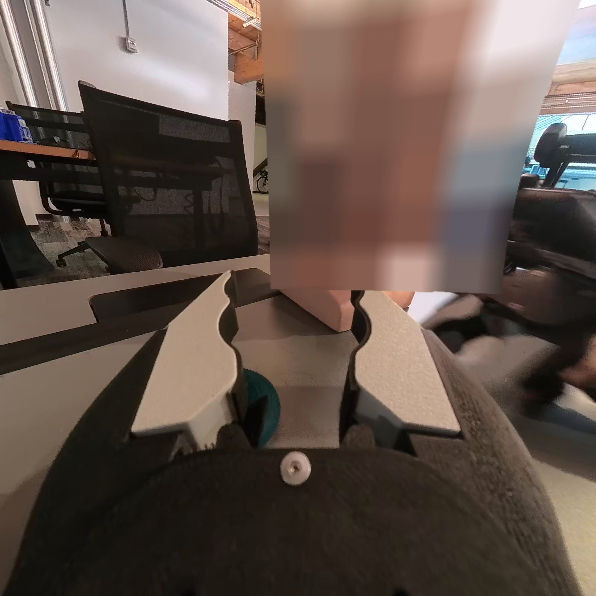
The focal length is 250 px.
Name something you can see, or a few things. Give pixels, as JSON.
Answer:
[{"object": "teal ring", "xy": [269, 399]}]

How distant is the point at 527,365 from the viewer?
182 mm

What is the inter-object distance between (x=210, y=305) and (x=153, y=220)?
2.480 feet

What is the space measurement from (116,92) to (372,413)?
4.671 meters

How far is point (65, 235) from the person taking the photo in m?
2.720

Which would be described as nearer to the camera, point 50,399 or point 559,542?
point 559,542

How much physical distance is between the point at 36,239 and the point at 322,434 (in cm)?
356.9

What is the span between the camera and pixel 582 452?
19.3 cm

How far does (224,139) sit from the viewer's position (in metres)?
0.828

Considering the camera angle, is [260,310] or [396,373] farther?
[260,310]

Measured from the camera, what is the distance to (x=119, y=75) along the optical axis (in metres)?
3.118

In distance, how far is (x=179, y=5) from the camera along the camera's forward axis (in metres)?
3.288

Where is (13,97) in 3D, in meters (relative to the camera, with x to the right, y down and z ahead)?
(-2.943, -2.078, 2.590)

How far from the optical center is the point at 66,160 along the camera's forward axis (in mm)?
1068

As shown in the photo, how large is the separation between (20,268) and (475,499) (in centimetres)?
259.2

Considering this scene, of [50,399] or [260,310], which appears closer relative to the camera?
[50,399]

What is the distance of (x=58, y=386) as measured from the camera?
0.193 m

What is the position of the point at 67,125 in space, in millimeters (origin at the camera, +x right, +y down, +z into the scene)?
(-1437, -1074, 1557)
